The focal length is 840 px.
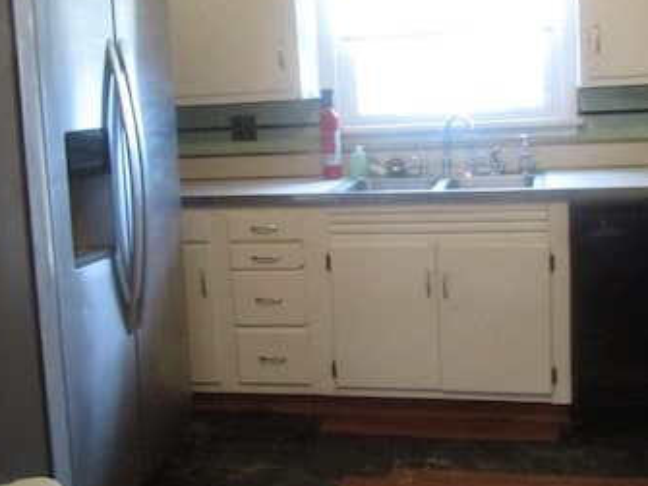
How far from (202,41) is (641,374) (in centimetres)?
212

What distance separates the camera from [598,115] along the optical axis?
337cm

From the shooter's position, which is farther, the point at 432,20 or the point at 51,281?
the point at 432,20

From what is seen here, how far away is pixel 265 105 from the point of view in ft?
12.1

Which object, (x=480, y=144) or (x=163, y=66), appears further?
(x=480, y=144)

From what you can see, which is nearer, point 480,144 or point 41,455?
point 41,455

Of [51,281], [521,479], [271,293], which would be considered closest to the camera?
[51,281]

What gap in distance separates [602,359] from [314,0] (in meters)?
1.88

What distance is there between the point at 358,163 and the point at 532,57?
85cm

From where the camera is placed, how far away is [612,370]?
9.50 feet

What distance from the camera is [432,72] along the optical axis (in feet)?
11.6

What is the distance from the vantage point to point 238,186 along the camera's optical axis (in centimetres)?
341

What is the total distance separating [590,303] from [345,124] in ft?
4.44

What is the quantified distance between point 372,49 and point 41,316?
192cm

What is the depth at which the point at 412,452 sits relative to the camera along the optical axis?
2949mm

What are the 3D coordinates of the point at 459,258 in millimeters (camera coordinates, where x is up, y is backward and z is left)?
(-54, -2993, -485)

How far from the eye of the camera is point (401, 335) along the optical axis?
3.11 m

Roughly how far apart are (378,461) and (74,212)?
1.29 metres

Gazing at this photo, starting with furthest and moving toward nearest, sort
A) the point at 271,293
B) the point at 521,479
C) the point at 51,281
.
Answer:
the point at 271,293, the point at 521,479, the point at 51,281

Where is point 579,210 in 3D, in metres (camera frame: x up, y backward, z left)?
(0.11, -2.83, -0.87)

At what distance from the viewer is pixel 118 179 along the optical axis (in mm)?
2490

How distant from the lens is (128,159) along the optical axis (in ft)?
8.26

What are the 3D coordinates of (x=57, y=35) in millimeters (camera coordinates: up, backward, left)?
(541, -2226, 693)
